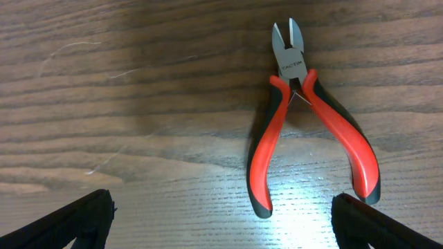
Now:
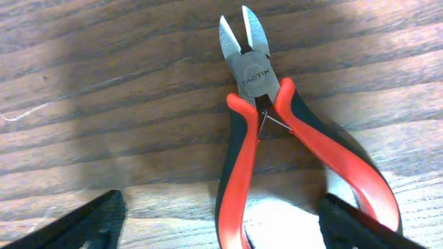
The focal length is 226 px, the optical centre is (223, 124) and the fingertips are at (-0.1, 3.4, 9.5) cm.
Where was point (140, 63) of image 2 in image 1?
[212, 48]
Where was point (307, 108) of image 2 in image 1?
[324, 91]
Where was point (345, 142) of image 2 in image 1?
[347, 120]
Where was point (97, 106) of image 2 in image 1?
[175, 74]
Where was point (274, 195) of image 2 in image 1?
[291, 154]
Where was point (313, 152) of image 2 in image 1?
[325, 124]
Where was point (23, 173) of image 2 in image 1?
[110, 118]
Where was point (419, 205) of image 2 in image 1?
[396, 175]
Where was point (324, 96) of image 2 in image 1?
[336, 86]
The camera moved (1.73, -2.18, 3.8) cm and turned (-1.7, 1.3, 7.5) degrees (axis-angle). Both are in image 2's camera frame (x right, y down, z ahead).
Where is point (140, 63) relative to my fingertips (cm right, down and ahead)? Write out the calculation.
In image 1: (212, 48)
Lens distortion: small
Corrected for the turn = (212, 48) rotated by (1.7, -1.3, -7.5) degrees = (196, 43)
Disparity in x = 196 - 140 = 56 px
Pixels from centre = 196 - 223 = -27 px
Depth = (focal length · move right - pixels from centre · move ahead) / disparity = (226 · 1.73 - (-27) · 3.8) / 56 = (390.98 - (-102.6)) / 56 = 493.58 / 56 = 8.8 cm
Right of the camera = (x - centre x) · depth / focal length = (140 - 223) · 8.8 / 226 = -3.2 cm
Down from the camera = (y - centre y) · depth / focal length = (63 - 124) · 8.8 / 226 = -2.4 cm
From the fingertips = (right, down, depth) - fingertips = (-3.2, -2.4, 8.8) - (-0.1, 3.4, 9.5) = (-3.1, -5.8, -0.7) cm
Between the fingers? no
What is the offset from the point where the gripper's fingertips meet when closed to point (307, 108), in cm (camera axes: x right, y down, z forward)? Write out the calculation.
In image 1: (324, 91)
Lens distortion: small
Corrected for the turn = (324, 91) rotated by (1.7, -1.3, -7.5) degrees = (313, 72)
Disparity in y = 72 - 108 = -36 px
Pixels from centre = 72 - 124 = -52 px
Depth = (focal length · move down - pixels from centre · move ahead) / disparity = (226 · (-2.18) - (-52) · 3.8) / (-36) = (-492.68 - (-197.6)) / (-36) = -295.08 / (-36) = 8.2 cm
Right of the camera = (x - centre x) · depth / focal length = (307 - 223) · 8.2 / 226 = 3.0 cm
Down from the camera = (y - centre y) · depth / focal length = (108 - 124) · 8.2 / 226 = -0.6 cm
From the fingertips = (right, down, depth) - fingertips = (3.0, -0.6, 8.2) - (-0.1, 3.4, 9.5) = (3.1, -4.0, -1.3) cm
Between the fingers? no
